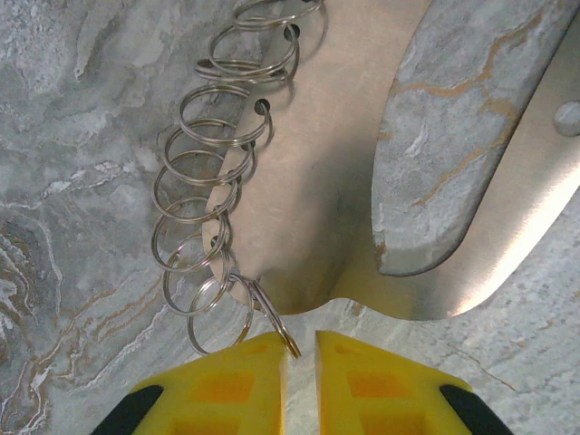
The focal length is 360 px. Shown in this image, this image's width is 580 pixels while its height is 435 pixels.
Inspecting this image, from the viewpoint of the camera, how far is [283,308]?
10.0 centimetres

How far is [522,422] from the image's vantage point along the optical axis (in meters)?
0.091

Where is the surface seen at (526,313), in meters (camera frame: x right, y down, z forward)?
(0.058, 0.024, 0.089)

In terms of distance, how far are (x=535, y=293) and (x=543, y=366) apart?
0.063 feet

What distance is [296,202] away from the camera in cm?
9.7

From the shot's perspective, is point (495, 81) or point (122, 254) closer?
point (495, 81)

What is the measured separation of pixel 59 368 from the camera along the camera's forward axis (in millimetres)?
117

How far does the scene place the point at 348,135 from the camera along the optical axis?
9.3cm

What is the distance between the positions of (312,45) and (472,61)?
0.040 metres

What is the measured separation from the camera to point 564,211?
85mm

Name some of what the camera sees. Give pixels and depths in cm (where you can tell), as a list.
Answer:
- grey marbled counter (72, 137): 10.8 cm
- handle cut-out (439, 154): 8.9 cm
- thin silver wire split ring (269, 313)

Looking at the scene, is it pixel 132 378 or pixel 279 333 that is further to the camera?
pixel 132 378

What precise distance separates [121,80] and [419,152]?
0.283ft

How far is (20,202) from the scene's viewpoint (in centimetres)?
11.4

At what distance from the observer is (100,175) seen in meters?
0.107

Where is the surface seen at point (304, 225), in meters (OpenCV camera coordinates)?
(0.003, 0.002, 0.097)
